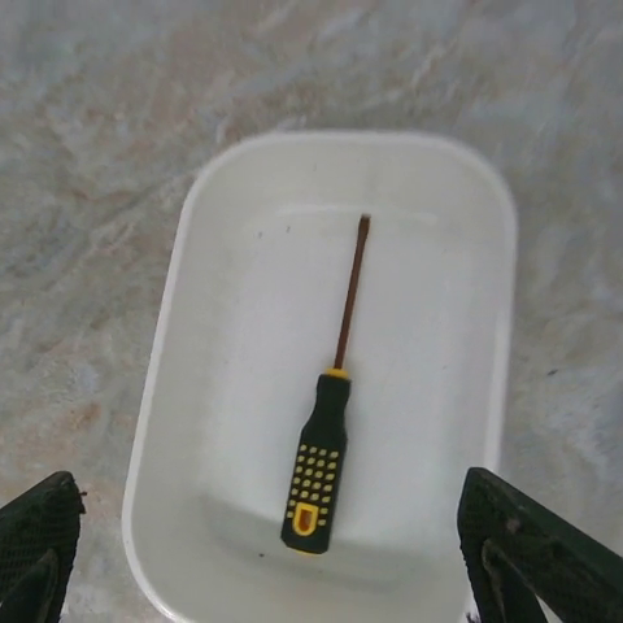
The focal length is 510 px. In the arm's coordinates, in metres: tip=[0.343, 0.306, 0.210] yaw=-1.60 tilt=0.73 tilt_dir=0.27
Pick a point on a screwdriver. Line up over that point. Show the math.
Screwdriver: pixel (331, 395)
Spot straight below the gripper: (361, 456)
Gap right in the picture ~ -0.013 m
Gap up in the picture ~ 0.033 m
Picture right, in the arm's axes = (cos(yaw), sin(yaw)) = (cos(-1.60), sin(-1.60)) = (-0.029, -1.000)
Picture up, in the arm's axes = (-sin(yaw), cos(yaw)) = (1.000, -0.029)
Move = gap right * picture right + gap up * picture up = -0.013 * (-0.029, -1.000) + 0.033 * (1.000, -0.029) = (0.033, 0.012) m
New position = tip + move = (0.343, 0.306) + (0.033, 0.012) = (0.376, 0.318) m
Length of the move = sqrt(0.033**2 + 0.012**2) = 0.035 m
Already lined up (within 0.02 m)? 0.035 >= 0.02, so no
